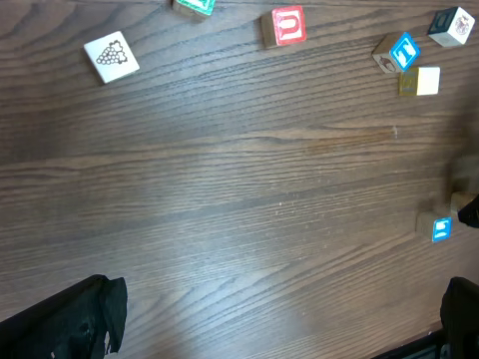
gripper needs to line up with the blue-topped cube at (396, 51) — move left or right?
right
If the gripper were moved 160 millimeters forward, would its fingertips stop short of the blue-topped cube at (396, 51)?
yes
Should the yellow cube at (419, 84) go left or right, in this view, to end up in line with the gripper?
left
